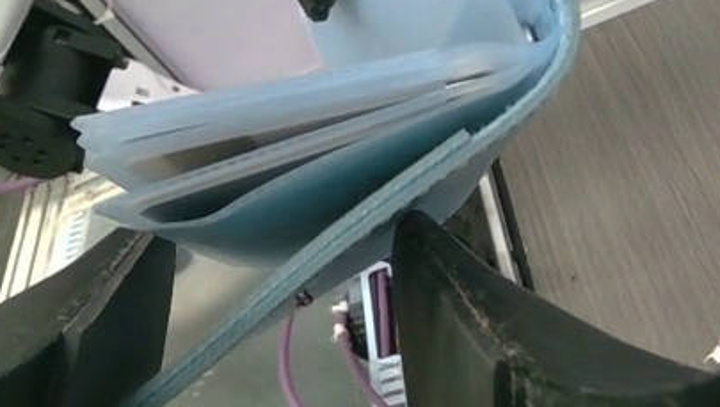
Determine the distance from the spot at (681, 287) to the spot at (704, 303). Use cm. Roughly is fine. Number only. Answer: 2
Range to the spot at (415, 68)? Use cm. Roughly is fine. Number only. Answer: 11
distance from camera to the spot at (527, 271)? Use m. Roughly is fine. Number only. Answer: 0.61
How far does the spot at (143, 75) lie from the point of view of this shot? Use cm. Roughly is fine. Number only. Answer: 48
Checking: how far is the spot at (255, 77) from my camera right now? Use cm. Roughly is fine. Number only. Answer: 85
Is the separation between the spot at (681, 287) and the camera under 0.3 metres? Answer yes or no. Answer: no
